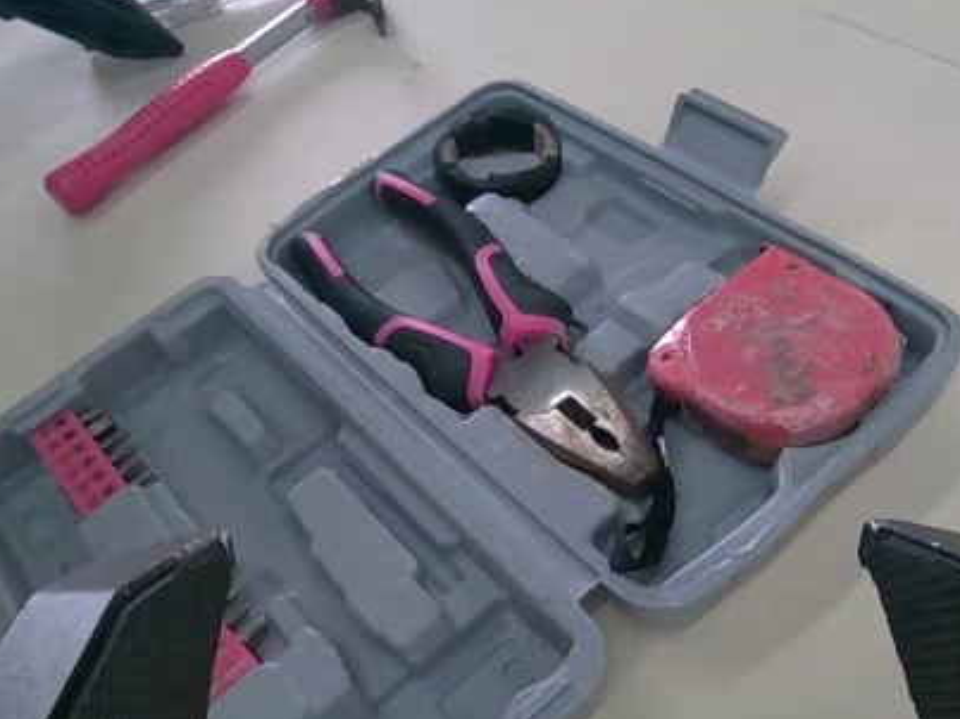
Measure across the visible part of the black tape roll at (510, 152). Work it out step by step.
Physical span ~ 4.5 cm
Opposite edges: (434, 156), (560, 151)
Span in pixels = sqrt((560 - 434)**2 + (156 - 151)**2) = 126 px
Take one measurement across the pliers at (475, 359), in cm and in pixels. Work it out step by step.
Physical span ~ 4.6 cm
Opposite edges: (440, 399), (541, 289)
Span in pixels = sqrt((541 - 440)**2 + (399 - 289)**2) = 149 px
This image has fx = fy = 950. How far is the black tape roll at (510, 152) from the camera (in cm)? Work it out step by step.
Distance from the camera = focal length * physical span / span in pixels = 950 * 4.5 / 126 = 33.9 cm
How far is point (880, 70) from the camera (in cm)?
34.6
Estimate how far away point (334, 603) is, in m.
0.251
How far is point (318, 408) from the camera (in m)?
0.286
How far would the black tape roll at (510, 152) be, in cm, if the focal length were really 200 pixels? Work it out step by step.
Distance from the camera = focal length * physical span / span in pixels = 200 * 4.5 / 126 = 7.1 cm
